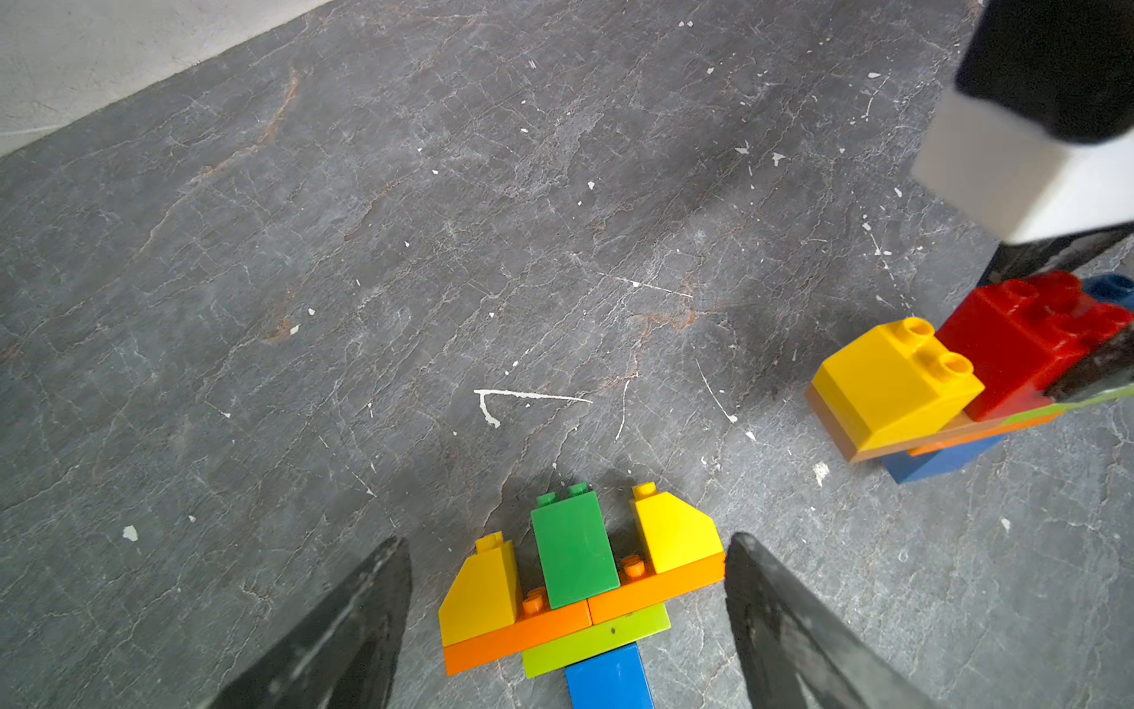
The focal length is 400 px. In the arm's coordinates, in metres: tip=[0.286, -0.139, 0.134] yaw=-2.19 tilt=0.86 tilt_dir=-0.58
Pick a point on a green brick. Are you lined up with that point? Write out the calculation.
Green brick: at (573, 547)
Going straight down, the gripper lands at: (573, 540)
Error right in the picture ≈ 0.000 m
Error up in the picture ≈ -0.002 m
Picture right, in the arm's axes = (cos(yaw), sin(yaw)) = (cos(-2.19), sin(-2.19)) = (-0.580, -0.814)
Picture up, in the arm's axes = (-sin(yaw), cos(yaw)) = (0.814, -0.580)
Move = error right × picture right + error up × picture up = 0.000 × (-0.580, -0.814) + (-0.002) × (0.814, -0.580) = (-0.002, 0.001) m
Goal = tip + move = (0.286, -0.139) + (-0.002, 0.001) = (0.284, -0.138) m
Length of the move = √((-0.002)² + 0.001²) = 0.002 m
Lined up (within 0.02 m)? 0.002 < 0.02, so yes
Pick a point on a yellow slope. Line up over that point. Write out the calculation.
Yellow slope: at (895, 380)
Going straight down, the gripper lands at: (573, 540)
Error right in the picture ≈ 0.118 m
Error up in the picture ≈ 0.051 m
Picture right, in the arm's axes = (cos(yaw), sin(yaw)) = (cos(-2.19), sin(-2.19)) = (-0.580, -0.814)
Picture up, in the arm's axes = (-sin(yaw), cos(yaw)) = (0.814, -0.580)
Move = error right × picture right + error up × picture up = 0.118 × (-0.580, -0.814) + 0.051 × (0.814, -0.580) = (-0.027, -0.126) m
Goal = tip + move = (0.286, -0.139) + (-0.027, -0.126) = (0.259, -0.265) m
Length of the move = √((-0.027)² + (-0.126)²) = 0.129 m
Lined up already (within 0.02 m)? 0.129 ≥ 0.02, so no
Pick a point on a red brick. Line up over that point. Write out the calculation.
Red brick: at (1019, 343)
Going straight down, the gripper lands at: (573, 540)
Error right in the picture ≈ 0.156 m
Error up in the picture ≈ 0.060 m
Picture right, in the arm's axes = (cos(yaw), sin(yaw)) = (cos(-2.19), sin(-2.19)) = (-0.580, -0.814)
Picture up, in the arm's axes = (-sin(yaw), cos(yaw)) = (0.814, -0.580)
Move = error right × picture right + error up × picture up = 0.156 × (-0.580, -0.814) + 0.060 × (0.814, -0.580) = (-0.042, -0.162) m
Goal = tip + move = (0.286, -0.139) + (-0.042, -0.162) = (0.244, -0.301) m
Length of the move = √((-0.042)² + (-0.162)²) = 0.167 m
Lined up already (within 0.02 m)? 0.167 ≥ 0.02, so no
